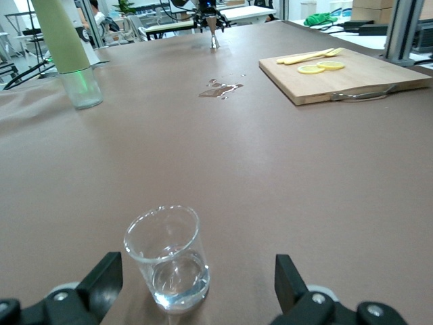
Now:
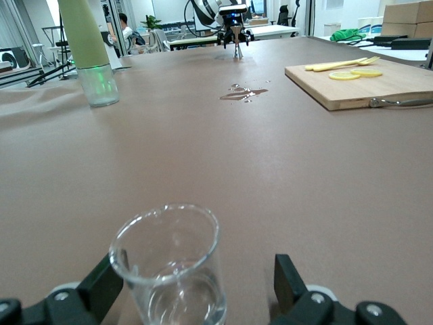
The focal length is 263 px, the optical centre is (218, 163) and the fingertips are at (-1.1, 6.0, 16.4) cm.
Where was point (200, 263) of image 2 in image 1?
[187, 246]
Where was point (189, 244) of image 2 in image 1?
[178, 233]
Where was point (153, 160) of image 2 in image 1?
[142, 162]
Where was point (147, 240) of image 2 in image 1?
[148, 233]
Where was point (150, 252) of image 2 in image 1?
[151, 241]
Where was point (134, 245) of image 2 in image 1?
[139, 237]
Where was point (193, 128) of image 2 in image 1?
[176, 128]
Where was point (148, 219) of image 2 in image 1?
[148, 218]
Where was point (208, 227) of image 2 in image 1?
[191, 219]
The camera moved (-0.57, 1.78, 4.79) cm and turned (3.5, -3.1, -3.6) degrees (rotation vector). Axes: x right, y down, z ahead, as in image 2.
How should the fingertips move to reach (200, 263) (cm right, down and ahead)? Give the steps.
Match in image 1: (187, 246)
Lens distortion: small
Corrected for the turn = (187, 246) rotated by (-3.5, 3.1, 3.6) degrees = (195, 262)
Parallax in x = 195 − 200 = -5 px, too small to triangulate
Depth ≈ 15.0 cm
Right of the camera = (x − centre x) × depth ÷ focal length = (200 − 218) × 15.0 ÷ 263 = -1.0 cm
Down from the camera = (y − centre y) × depth ÷ focal length = (263 − 163) × 15.0 ÷ 263 = 5.7 cm
Offset = (right, down, depth) − fingertips = (-1.0, 5.7, 15.0) − (-1.1, 6.0, 16.4) = (0.1, -0.3, -1.4) cm
Would the fingertips close on that exact spot? yes
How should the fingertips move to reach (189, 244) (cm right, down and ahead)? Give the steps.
Match in image 1: (178, 233)
Lens distortion: small
Corrected for the turn = (178, 233) rotated by (-3.5, 3.1, 3.6) degrees = (187, 248)
Parallax in y = 248 − 244 = 4 px, too small to triangulate
Depth ≈ 17.3 cm
Right of the camera = (x − centre x) × depth ÷ focal length = (189 − 218) × 17.3 ÷ 263 = -1.9 cm
Down from the camera = (y − centre y) × depth ÷ focal length = (244 − 163) × 17.3 ÷ 263 = 5.3 cm
Offset = (right, down, depth) − fingertips = (-1.9, 5.3, 17.3) − (-1.1, 6.0, 16.4) = (-0.8, -0.7, 0.9) cm
Would the fingertips close on that exact spot? maybe
